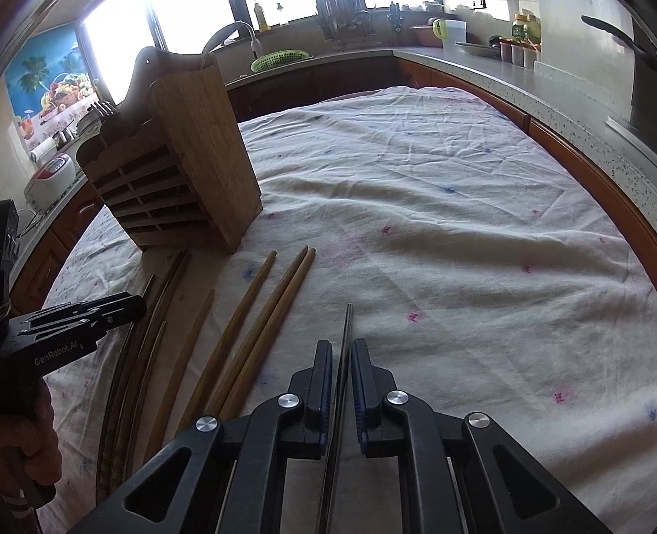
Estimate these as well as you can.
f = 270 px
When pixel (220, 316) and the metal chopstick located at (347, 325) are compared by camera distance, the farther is pixel (220, 316).
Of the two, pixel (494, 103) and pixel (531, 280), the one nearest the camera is pixel (531, 280).
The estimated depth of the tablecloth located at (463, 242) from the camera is 15 cm.
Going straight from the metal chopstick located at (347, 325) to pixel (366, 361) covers 4 cm.
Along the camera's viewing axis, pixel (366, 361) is 9 cm out.
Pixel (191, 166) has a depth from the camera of 14 cm.
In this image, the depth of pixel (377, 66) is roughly 90 cm.
